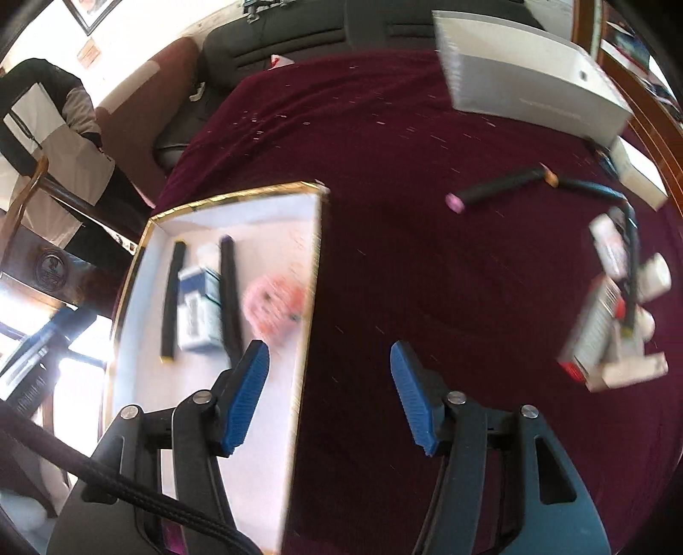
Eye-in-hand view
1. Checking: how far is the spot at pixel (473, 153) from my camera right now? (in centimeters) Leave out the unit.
21.3
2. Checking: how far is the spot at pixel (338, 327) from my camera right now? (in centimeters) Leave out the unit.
18.6
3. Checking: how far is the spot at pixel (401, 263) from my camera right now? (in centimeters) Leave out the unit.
19.1
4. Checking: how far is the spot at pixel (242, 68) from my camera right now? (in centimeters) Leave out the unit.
93.8
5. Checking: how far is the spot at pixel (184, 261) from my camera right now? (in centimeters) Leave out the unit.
24.5
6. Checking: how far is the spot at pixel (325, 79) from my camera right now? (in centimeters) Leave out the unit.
32.5
